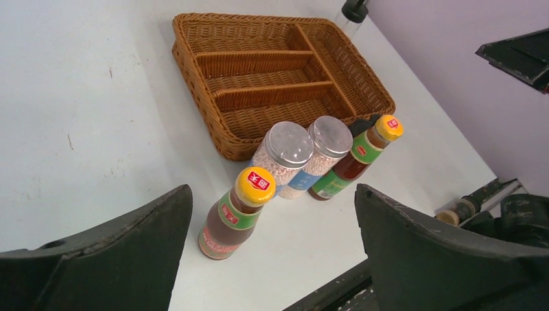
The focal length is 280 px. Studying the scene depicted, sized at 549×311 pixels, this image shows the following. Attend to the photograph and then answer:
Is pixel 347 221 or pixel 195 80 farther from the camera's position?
pixel 347 221

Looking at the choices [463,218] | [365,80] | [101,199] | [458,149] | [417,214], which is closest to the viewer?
[417,214]

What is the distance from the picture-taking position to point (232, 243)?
295mm

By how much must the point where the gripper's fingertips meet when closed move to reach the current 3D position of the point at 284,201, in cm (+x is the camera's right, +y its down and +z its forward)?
(1.5, 5.5, 30.0)

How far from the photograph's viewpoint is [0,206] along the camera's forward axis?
31.4 cm

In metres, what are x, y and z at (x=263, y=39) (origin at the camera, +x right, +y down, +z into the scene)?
(-0.027, -0.261, 0.618)

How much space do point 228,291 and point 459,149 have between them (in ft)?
2.197

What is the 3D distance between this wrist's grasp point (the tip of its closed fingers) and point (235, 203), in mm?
100

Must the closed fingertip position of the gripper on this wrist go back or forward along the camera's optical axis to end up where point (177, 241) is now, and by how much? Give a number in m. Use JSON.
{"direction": "back", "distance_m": 0.024}

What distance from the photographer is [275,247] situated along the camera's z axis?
15.99 inches

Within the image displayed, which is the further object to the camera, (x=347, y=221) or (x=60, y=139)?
(x=347, y=221)

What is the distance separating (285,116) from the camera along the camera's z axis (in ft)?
1.747

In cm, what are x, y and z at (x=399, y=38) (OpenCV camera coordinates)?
(40.0, -38.3, 89.7)

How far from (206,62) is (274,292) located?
1.250ft

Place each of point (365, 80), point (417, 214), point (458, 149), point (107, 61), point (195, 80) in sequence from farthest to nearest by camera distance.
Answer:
point (458, 149) → point (365, 80) → point (107, 61) → point (195, 80) → point (417, 214)

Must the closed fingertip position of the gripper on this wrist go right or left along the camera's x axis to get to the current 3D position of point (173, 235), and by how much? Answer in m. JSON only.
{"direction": "left", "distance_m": 0.043}

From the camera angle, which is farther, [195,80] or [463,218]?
[463,218]

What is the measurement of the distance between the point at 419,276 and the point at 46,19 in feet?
2.053

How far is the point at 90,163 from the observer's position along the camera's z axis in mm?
371

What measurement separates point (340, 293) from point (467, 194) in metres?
0.428

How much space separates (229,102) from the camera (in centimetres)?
46.2

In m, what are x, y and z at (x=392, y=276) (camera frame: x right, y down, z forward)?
(0.043, 0.044, 0.101)

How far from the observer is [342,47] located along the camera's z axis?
662 millimetres

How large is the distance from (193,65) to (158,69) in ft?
0.308

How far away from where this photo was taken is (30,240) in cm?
30.8

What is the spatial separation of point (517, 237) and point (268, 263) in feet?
1.328

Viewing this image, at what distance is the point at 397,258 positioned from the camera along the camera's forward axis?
0.097 meters
